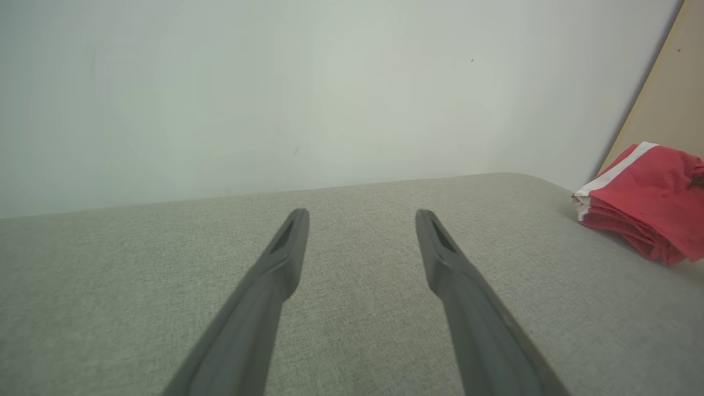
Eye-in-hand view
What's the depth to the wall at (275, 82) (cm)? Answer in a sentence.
The depth of the wall at (275, 82) is 42.7 cm.
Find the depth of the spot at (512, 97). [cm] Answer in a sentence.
The distance from the camera to the spot at (512, 97) is 67.9 cm.
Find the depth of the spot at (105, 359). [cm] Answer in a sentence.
From the viewpoint of this photo, the spot at (105, 359) is 12.4 cm away.
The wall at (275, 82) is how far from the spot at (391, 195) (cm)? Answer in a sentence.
Between the spot at (391, 195) and the wall at (275, 82), the distance is 26.5 cm.
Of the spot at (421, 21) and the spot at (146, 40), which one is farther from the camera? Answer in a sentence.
Of the two, the spot at (146, 40) and the spot at (421, 21), the farther is the spot at (421, 21).
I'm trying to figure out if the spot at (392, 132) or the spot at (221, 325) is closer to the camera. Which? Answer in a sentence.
Of the spot at (221, 325) and the spot at (392, 132), the one nearer the lens is the spot at (221, 325).
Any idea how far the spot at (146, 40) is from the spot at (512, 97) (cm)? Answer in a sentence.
A straight line from the spot at (146, 40) to the spot at (512, 97) would be 76.9 cm long.
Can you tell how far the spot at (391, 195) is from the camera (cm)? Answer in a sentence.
Measured from the camera, the spot at (391, 195) is 35.4 cm away.
